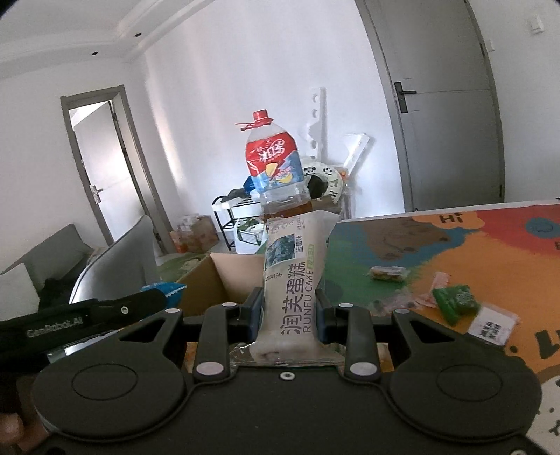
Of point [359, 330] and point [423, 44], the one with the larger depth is point [423, 44].
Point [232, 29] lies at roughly 1.67 m from the camera.
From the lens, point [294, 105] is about 1.83 m away.
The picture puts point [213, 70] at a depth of 1.90 m.
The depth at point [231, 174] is 2.33 m.
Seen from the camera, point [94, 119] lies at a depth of 2.18 m.
